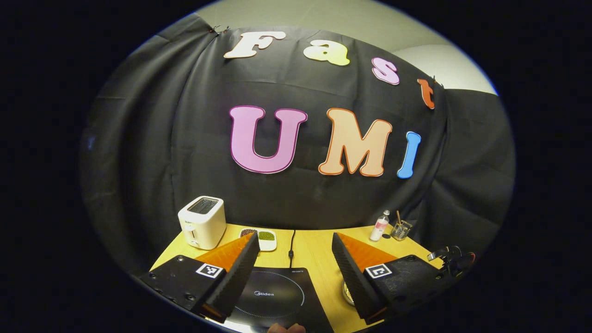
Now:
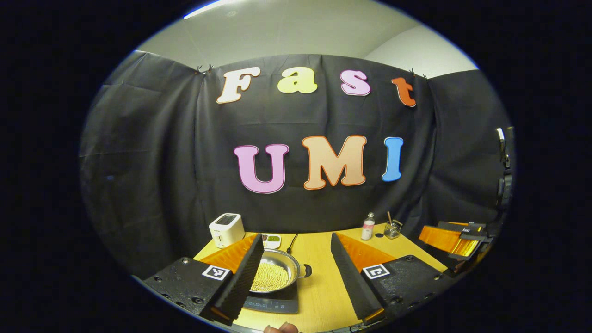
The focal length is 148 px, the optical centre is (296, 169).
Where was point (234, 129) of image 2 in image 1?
[238, 85]
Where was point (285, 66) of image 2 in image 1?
[315, 37]
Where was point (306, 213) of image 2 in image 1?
[311, 205]
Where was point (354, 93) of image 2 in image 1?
[385, 80]
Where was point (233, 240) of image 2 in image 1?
[211, 234]
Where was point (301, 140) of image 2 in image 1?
[325, 110]
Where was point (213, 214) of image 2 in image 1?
[185, 196]
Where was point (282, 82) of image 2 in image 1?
[310, 49]
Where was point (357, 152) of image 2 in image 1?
[382, 139]
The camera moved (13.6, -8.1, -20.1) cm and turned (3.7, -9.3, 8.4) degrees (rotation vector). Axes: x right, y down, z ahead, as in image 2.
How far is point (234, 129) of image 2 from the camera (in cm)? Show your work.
In image 1: (238, 85)
Lens distortion: too large to triangulate
Depth by eye ≈ 76.8 cm
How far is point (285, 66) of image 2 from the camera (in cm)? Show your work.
In image 1: (315, 37)
Lens distortion: too large to triangulate
Depth by eye ≈ 72.8 cm
